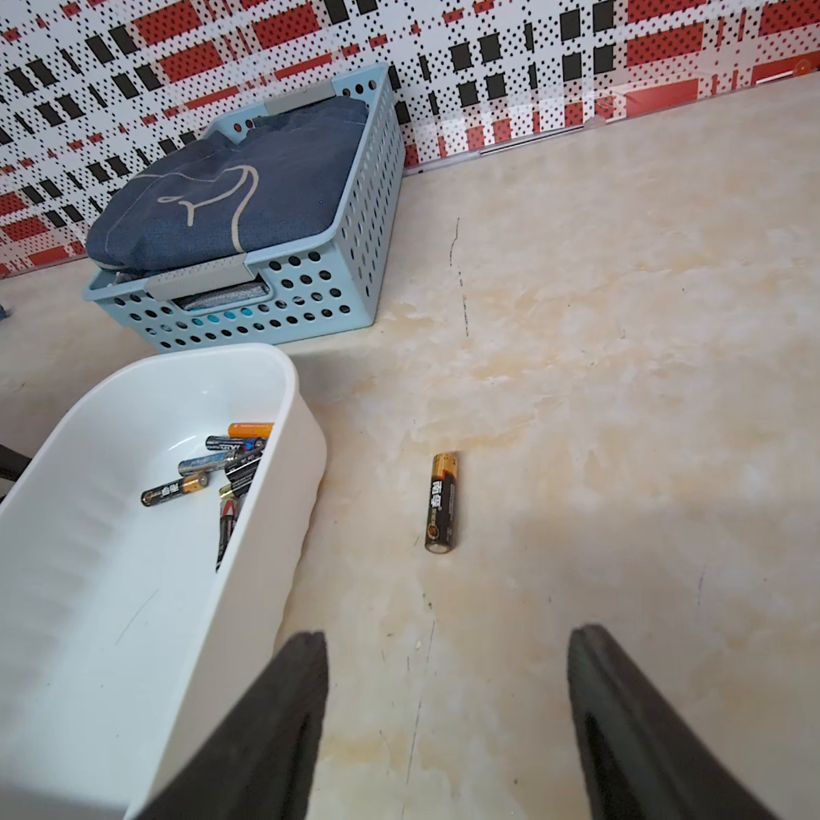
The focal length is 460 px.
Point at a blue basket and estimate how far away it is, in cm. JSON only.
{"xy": [321, 275], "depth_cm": 32.3}
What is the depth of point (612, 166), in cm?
41.0
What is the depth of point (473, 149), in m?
0.543
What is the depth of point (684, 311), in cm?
29.2
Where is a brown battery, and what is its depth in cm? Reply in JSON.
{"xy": [439, 534], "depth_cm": 23.4}
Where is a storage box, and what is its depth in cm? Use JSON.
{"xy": [84, 650], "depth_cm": 25.9}
